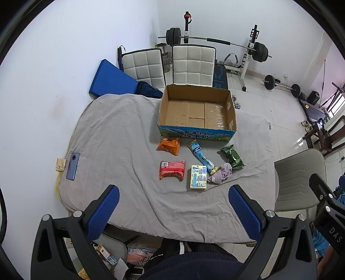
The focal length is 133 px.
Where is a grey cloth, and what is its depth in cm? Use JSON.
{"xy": [121, 137], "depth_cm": 62.4}
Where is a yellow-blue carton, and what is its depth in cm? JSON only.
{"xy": [198, 176], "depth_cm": 49.1}
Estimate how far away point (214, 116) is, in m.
0.65
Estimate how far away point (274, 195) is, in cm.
46.4
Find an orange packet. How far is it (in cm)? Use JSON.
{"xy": [169, 145], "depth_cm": 56.7}
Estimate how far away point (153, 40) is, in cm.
150.2
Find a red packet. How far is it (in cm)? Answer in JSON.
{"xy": [171, 169], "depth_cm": 52.5}
